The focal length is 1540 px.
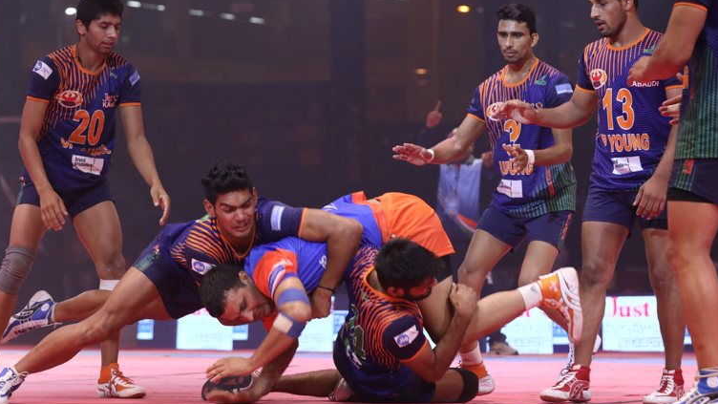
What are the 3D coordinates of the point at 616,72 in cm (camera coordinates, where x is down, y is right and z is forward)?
(-58, 115, 689)

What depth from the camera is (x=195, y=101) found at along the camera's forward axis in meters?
16.9

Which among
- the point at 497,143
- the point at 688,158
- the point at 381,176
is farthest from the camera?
the point at 381,176

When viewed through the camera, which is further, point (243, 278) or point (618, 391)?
point (618, 391)

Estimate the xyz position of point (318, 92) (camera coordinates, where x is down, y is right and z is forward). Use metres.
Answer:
(-1.18, -0.44, 16.58)

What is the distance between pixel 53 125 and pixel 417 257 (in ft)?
9.08

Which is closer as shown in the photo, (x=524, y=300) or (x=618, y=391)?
(x=524, y=300)

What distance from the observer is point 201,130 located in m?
16.8

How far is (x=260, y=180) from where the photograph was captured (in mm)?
16700

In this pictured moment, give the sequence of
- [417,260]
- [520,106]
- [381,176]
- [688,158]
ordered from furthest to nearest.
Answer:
1. [381,176]
2. [520,106]
3. [417,260]
4. [688,158]

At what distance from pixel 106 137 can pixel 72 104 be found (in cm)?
40

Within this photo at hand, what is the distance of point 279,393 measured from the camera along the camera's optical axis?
7560mm

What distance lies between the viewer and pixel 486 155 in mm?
14411

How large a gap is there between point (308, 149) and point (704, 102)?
472 inches

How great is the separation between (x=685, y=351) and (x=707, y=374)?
9.16m

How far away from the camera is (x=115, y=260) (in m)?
7.73

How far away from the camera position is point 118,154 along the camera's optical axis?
16.6m

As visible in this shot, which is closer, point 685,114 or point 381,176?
point 685,114

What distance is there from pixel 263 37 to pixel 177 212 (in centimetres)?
223

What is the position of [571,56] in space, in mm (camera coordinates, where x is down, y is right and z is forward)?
(-1479, 2165, 15751)

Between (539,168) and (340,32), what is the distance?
9258 millimetres

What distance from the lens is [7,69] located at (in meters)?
16.2

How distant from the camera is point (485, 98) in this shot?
8.28m
